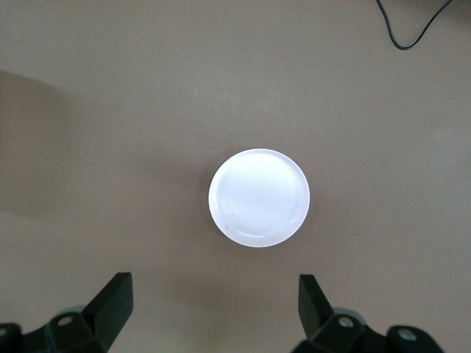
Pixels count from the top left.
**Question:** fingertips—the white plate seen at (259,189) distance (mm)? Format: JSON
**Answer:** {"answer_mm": 373}

